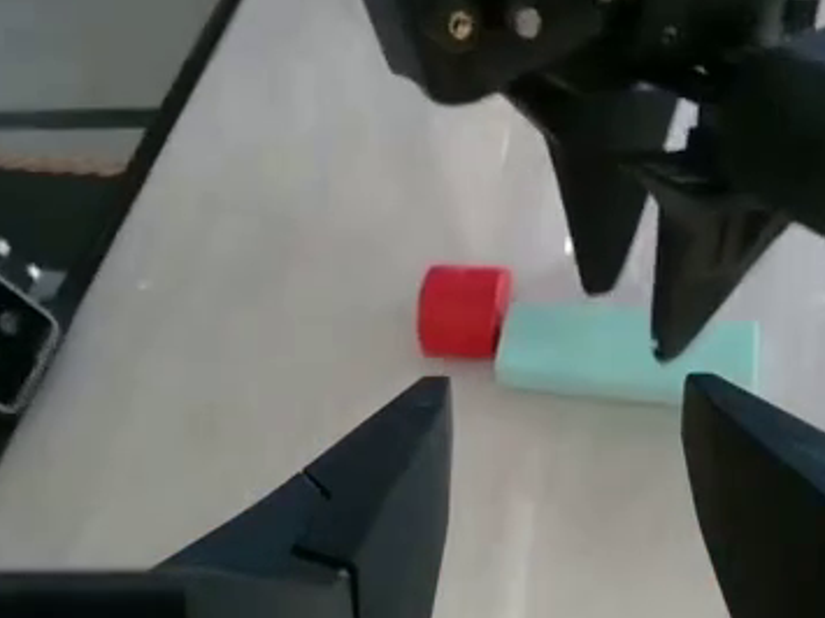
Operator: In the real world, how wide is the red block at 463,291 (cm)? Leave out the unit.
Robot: 3.2
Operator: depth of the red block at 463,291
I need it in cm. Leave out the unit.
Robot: 28.0
